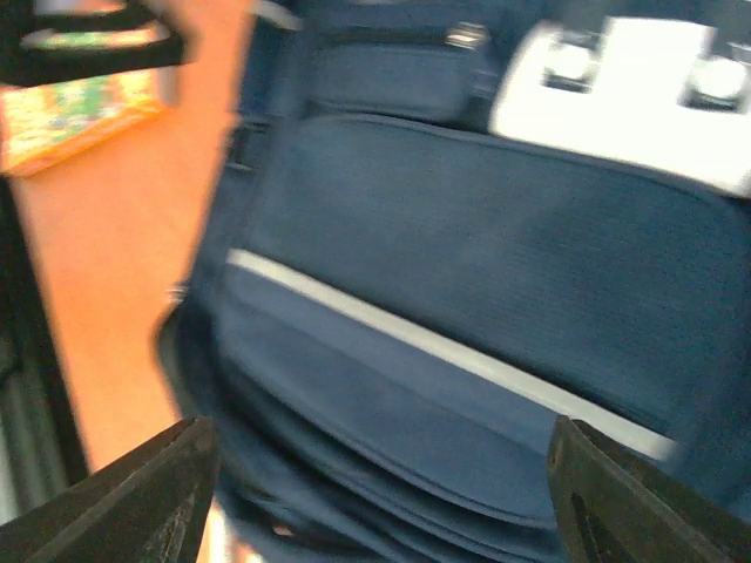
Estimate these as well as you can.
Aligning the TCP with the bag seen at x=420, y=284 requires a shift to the right.
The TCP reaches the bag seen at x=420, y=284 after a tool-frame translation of 1.8 cm to the right, 2.8 cm down and 13.2 cm forward.
